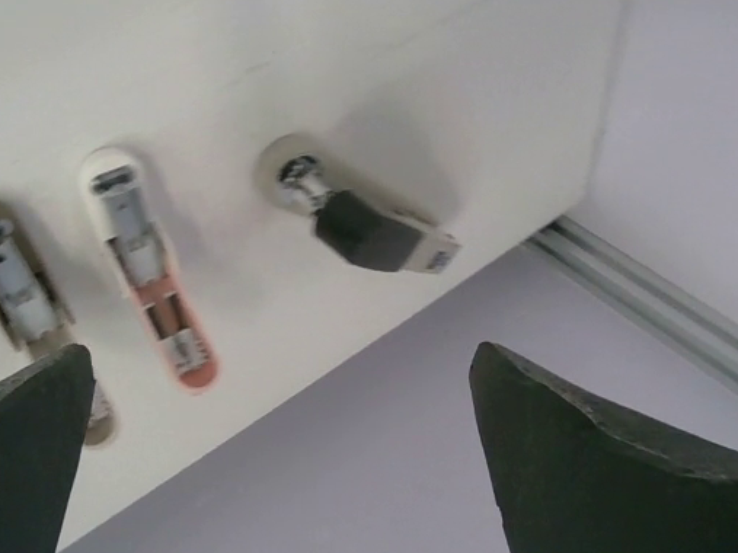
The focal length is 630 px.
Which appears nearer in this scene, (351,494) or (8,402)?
(8,402)

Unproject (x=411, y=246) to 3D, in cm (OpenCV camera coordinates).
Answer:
(2.0, -1.5, 32.7)

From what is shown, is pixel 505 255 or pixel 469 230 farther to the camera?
pixel 505 255

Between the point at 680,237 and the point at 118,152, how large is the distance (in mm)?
402

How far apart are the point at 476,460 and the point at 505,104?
243 mm

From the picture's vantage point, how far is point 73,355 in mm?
127

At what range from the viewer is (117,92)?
240mm

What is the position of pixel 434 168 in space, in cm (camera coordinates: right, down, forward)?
(3.9, -6.7, 39.6)

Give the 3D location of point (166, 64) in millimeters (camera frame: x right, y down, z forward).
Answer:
(-83, -86, 247)

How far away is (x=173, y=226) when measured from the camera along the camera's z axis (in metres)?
0.29

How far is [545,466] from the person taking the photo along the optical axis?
112 mm

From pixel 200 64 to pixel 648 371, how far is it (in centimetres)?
39.0

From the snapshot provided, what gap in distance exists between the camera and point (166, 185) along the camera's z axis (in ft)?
0.91

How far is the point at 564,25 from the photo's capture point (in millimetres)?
396

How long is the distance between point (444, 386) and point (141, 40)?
0.34 m

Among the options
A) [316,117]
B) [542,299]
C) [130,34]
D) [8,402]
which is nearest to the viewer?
[8,402]

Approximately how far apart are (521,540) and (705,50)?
36.7cm

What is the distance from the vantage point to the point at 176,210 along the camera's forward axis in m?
0.29

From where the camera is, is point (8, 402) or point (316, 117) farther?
point (316, 117)

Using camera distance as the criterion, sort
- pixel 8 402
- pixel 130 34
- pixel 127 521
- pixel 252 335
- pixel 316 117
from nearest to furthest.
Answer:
pixel 8 402 → pixel 130 34 → pixel 316 117 → pixel 252 335 → pixel 127 521

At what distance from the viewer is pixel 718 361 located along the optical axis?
0.48 m

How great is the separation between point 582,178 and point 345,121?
26.4cm

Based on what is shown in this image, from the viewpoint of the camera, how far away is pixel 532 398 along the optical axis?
0.12 m
